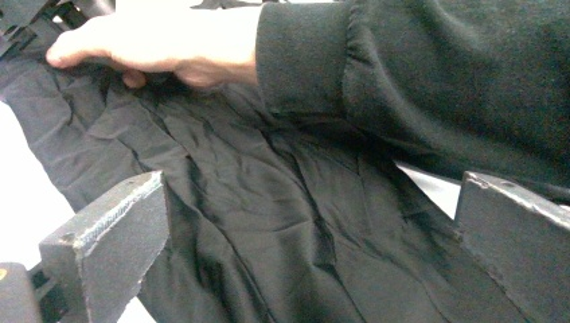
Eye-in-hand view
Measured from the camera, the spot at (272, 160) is 21 cm away.
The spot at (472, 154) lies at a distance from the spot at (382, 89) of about 6 cm.
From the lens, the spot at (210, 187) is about 19 cm away.
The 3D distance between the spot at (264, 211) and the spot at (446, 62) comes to 13 cm.
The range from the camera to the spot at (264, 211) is 18 cm.
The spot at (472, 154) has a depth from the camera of 15 cm.
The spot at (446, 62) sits 14 cm from the camera.
